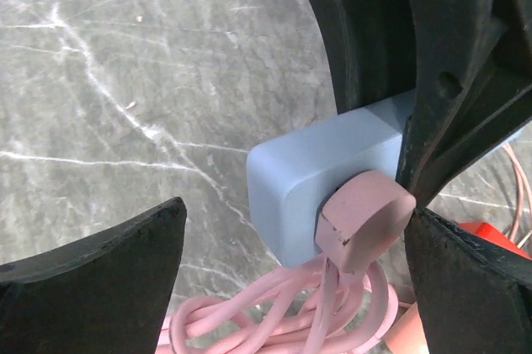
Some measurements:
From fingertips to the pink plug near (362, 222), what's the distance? approx. 0.042 metres
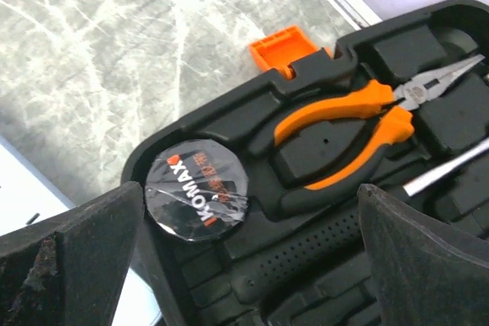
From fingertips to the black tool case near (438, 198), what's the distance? approx. 0.116 metres
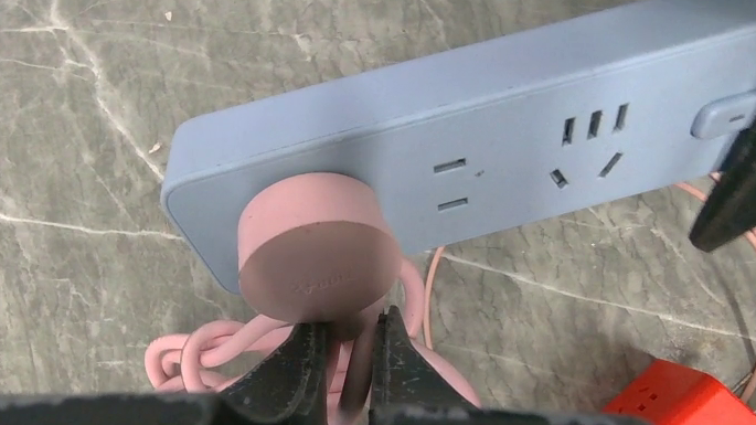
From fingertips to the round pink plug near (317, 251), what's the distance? approx. 0.056 metres
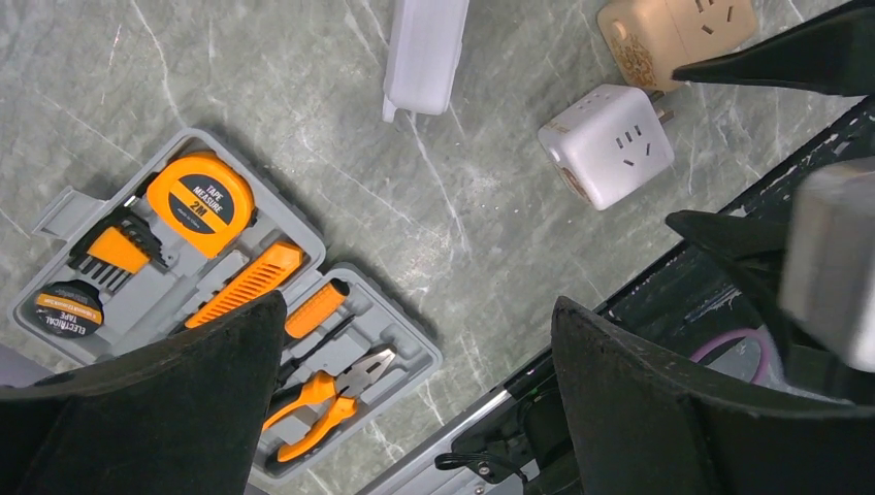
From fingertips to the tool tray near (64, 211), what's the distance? approx. 0.263 metres
